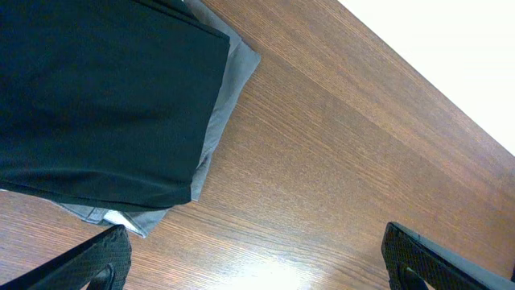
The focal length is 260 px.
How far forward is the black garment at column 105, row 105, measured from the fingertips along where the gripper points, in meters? 0.14m
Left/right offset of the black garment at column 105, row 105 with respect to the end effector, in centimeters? left 13cm
